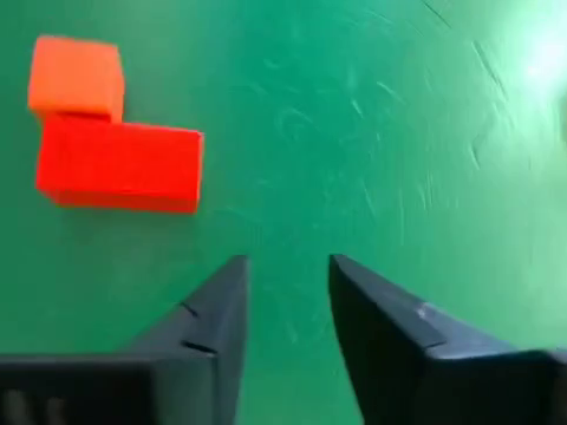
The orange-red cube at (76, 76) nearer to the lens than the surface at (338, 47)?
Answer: Yes
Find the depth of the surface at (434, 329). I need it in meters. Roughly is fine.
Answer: Depth: 0.07 m.
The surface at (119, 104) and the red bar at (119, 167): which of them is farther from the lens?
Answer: The more distant is the surface at (119, 104).
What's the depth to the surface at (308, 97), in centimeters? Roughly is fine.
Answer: Approximately 20 cm.
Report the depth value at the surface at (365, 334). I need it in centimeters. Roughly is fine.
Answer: 8 cm or so.
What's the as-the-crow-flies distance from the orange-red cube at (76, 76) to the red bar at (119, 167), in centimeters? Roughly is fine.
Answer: Estimated: 4 cm.
